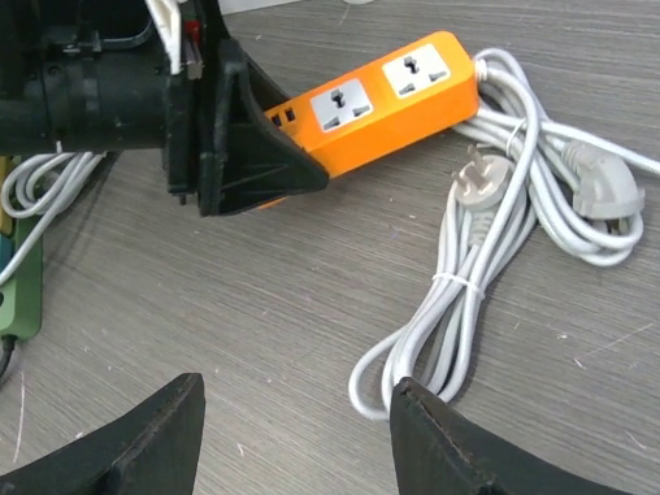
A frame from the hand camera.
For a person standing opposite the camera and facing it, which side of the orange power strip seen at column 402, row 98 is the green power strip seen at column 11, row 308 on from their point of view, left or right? Right.
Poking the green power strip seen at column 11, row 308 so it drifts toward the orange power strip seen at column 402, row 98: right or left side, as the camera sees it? Left.
